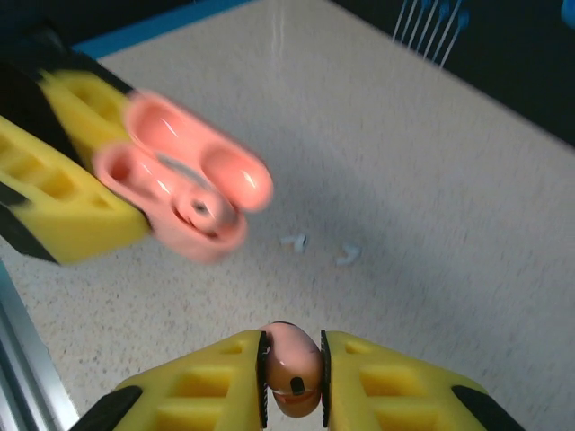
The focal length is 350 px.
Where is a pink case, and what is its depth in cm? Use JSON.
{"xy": [190, 215], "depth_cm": 12.7}
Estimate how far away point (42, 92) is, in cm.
13.5
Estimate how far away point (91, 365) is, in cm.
33.7
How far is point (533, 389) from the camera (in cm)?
34.5
